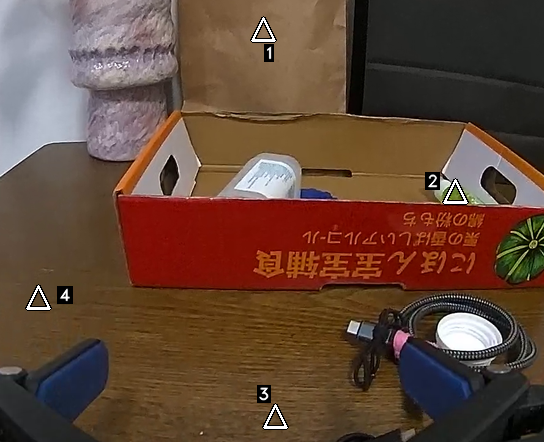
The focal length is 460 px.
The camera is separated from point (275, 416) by 214 millimetres.
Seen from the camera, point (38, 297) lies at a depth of 290 millimetres.
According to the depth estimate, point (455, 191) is 405 millimetres from the camera.
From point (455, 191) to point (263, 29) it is 287 millimetres.
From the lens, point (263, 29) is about 507 millimetres away.
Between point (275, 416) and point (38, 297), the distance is 189 millimetres.
